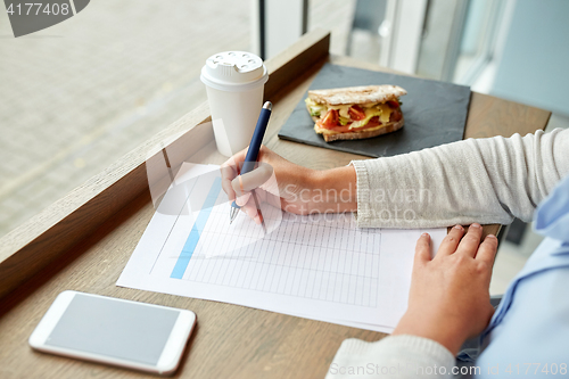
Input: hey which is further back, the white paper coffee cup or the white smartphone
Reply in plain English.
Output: The white paper coffee cup is the farther one.
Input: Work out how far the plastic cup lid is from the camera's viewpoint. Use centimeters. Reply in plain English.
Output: About 62.5 centimeters from the camera.
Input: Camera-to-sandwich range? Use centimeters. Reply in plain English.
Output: It's about 75.5 centimeters away.
